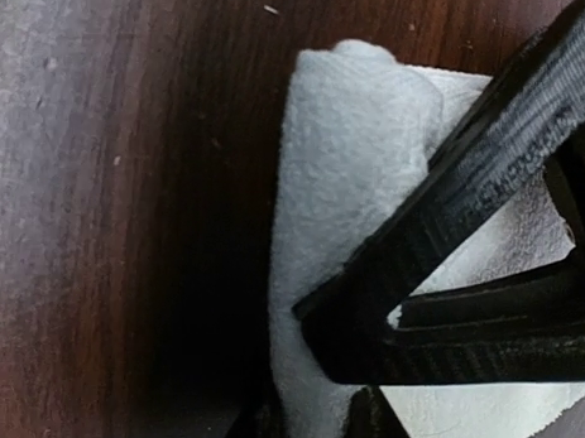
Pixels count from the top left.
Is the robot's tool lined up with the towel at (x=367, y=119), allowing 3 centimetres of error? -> no
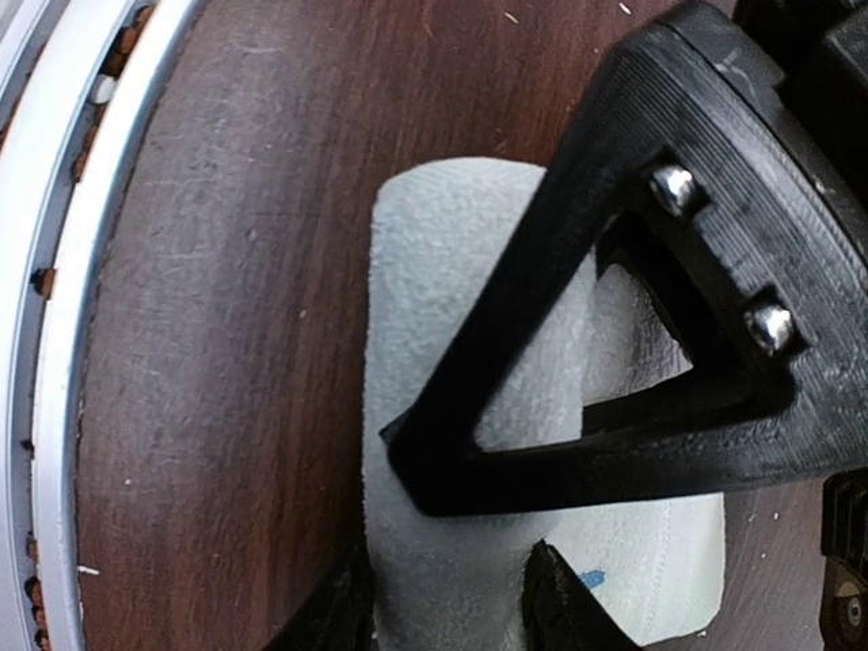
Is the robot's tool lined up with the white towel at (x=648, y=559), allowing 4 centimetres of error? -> no
